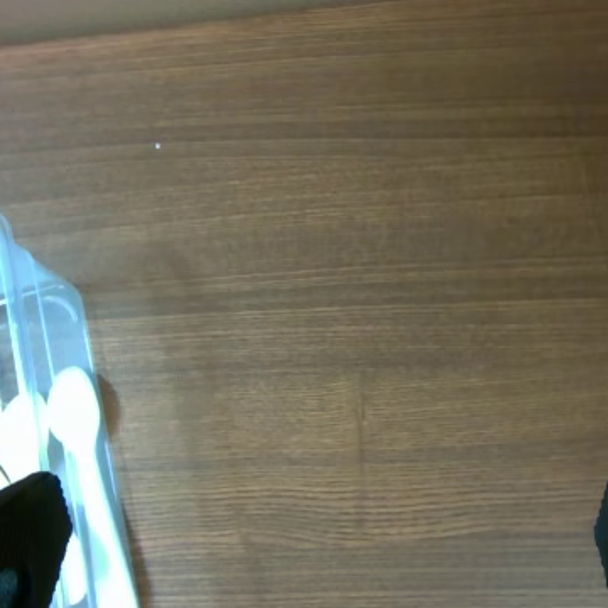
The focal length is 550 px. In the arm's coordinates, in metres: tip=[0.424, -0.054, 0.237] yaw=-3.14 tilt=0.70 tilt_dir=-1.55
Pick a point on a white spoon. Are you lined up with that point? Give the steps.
White spoon: at (71, 399)
Where the gripper would land if lowered straight down: (340, 469)
Gap right in the picture ≈ -0.169 m
Gap up in the picture ≈ 0.040 m
Picture right, in the arm's axes = (cos(yaw), sin(yaw)) = (cos(-3.14), sin(-3.14)) = (-1.000, -0.002)
Picture up, in the arm's axes = (-sin(yaw), cos(yaw)) = (0.002, -1.000)
Move = gap right · picture right + gap up · picture up = -0.169 · (-1.000, -0.002) + 0.040 · (0.002, -1.000) = (0.169, -0.040) m
New position = tip + move = (0.424, -0.054) + (0.169, -0.040) = (0.593, -0.094) m
Distance to move = √(0.169² + (-0.040)²) = 0.174 m
Lined up (within 0.02 m)? 0.174 ≥ 0.02, so no
